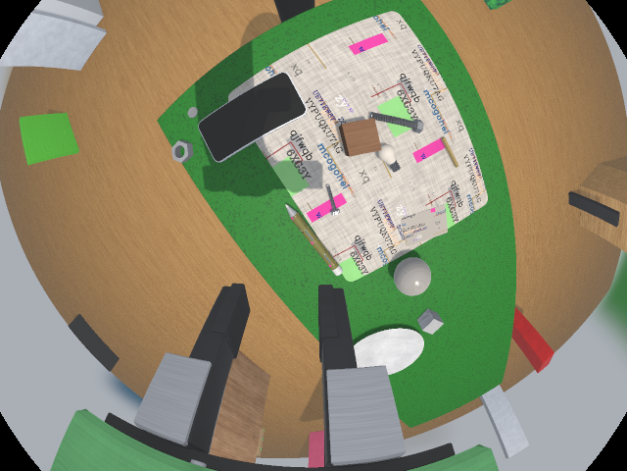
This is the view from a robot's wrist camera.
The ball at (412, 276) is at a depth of 13 in.
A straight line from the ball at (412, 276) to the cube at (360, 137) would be 9 in long.
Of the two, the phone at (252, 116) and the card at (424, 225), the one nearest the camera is the phone.
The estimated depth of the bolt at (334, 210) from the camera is 13 in.
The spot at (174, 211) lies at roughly 43 in from the camera.
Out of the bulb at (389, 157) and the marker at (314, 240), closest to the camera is the bulb.
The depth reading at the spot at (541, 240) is 44 in.
